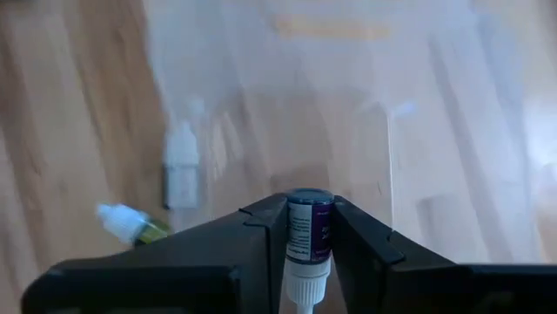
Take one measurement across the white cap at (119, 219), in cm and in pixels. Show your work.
Actual size ≈ 1.5 cm
Endpoints: (114, 235), (125, 206)
Size in pixels = sqrt((125 - 114)^2 + (235 - 206)^2) = 31 px
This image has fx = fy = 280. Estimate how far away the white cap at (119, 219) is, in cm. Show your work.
Distance = focal length * actual size / size in pixels = 280 * 1.5 / 31 = 13.5 cm
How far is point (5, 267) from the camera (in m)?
0.14
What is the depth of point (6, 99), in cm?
14.8
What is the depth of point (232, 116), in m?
0.17
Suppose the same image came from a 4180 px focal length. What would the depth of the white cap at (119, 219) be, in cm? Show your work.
Distance = focal length * actual size / size in pixels = 4180 * 1.5 / 31 = 202.3 cm
